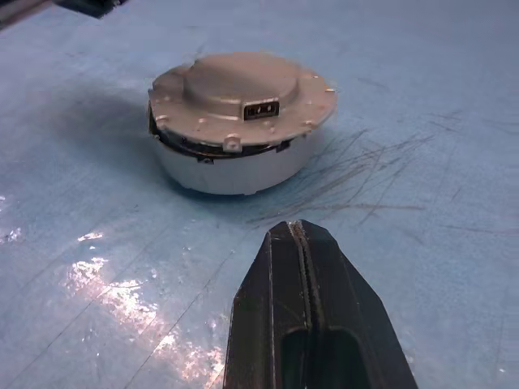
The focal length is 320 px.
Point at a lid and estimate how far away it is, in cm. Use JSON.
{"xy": [244, 94], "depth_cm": 15.1}
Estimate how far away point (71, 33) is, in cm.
32.6
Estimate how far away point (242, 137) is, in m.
0.140
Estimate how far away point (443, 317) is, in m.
0.132
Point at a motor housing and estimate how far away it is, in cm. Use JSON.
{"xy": [236, 165], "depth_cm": 14.7}
